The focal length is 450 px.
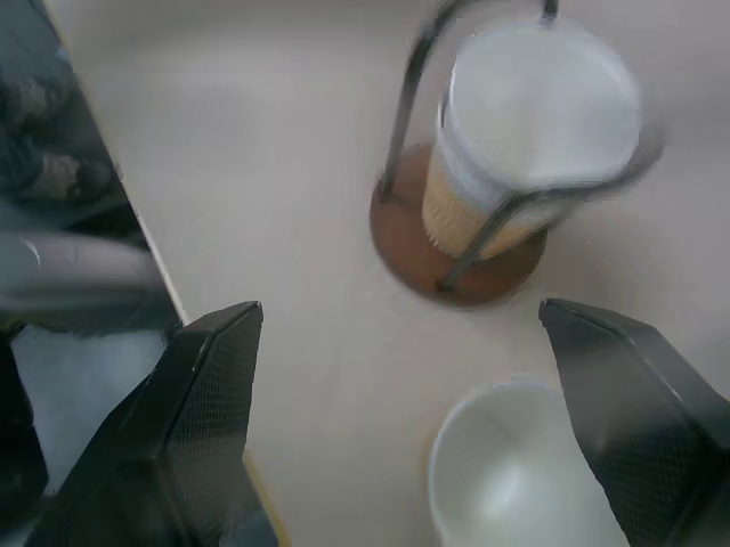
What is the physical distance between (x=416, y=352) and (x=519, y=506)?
3.58 inches

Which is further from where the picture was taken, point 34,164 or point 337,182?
point 34,164

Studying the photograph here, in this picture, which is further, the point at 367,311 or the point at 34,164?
the point at 34,164

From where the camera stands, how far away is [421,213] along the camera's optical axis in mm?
266

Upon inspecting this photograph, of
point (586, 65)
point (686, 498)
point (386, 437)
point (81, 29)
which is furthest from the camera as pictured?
point (81, 29)

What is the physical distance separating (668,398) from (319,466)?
0.636 ft

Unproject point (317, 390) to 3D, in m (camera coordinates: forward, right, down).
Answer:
(0.239, -0.022, 0.062)

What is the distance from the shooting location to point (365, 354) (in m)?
0.24

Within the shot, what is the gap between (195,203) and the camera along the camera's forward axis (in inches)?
10.53

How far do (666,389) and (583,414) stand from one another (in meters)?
0.02

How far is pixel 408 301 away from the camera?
0.25 metres

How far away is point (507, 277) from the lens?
25.6 cm

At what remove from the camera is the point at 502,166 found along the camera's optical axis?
0.530 feet

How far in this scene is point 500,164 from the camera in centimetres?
16.2

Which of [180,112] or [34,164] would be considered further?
[34,164]

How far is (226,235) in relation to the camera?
262 mm

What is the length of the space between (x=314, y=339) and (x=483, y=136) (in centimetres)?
13.8

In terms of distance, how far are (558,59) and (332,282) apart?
152mm

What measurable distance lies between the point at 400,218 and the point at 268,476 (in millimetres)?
157

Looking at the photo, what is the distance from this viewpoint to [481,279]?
25.5 cm

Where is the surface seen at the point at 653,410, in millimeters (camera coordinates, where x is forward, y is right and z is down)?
(67, 44, 21)

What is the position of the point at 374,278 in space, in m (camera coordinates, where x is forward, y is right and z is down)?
(0.257, 0.009, 0.003)

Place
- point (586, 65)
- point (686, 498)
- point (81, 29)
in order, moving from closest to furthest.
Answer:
point (686, 498), point (586, 65), point (81, 29)
